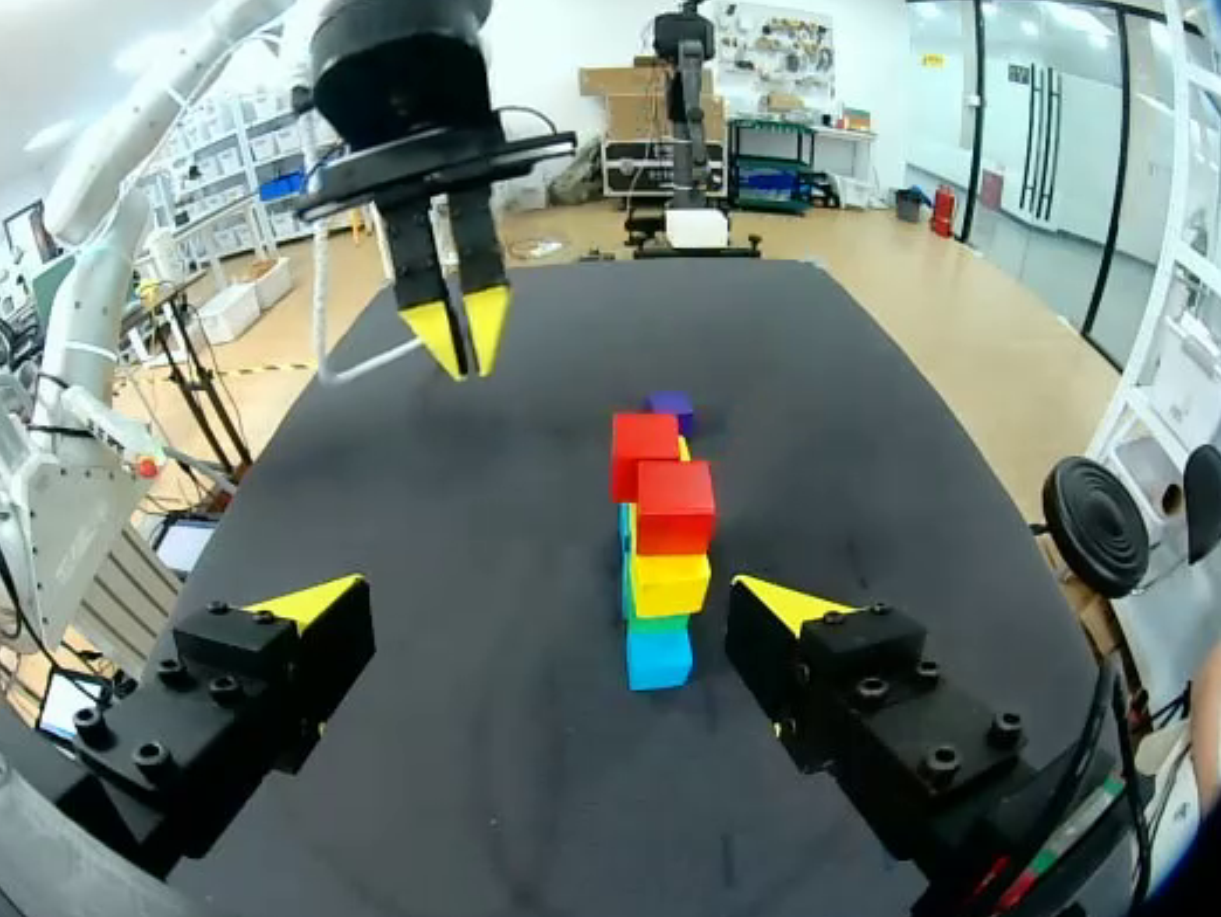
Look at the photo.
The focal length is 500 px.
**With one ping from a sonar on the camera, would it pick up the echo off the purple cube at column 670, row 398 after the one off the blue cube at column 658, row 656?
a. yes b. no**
a

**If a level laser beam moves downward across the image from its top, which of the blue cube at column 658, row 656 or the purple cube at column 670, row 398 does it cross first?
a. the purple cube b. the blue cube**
a

